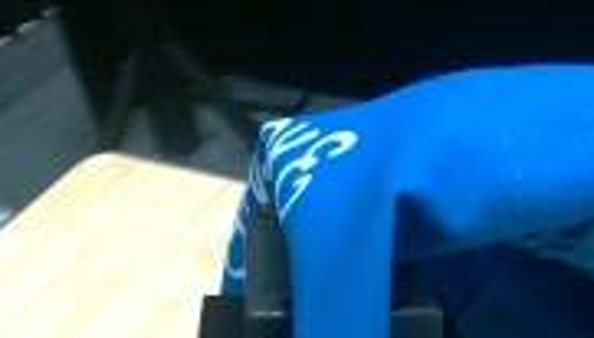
Looking at the spot at (589,198) and the spot at (155,329), what sits nearer the lens is the spot at (589,198).
The real-world distance between the cloth located at (569,185) and the spot at (155,329) is approximately 0.41 metres.
The cloth located at (569,185) lies at roughly 0.08 metres from the camera.
When the spot at (323,31) and the spot at (356,119) are compared by distance to the camera, the closer is the spot at (356,119).
Of the spot at (93,326) and the spot at (96,119), the one farther from the camera is the spot at (96,119).
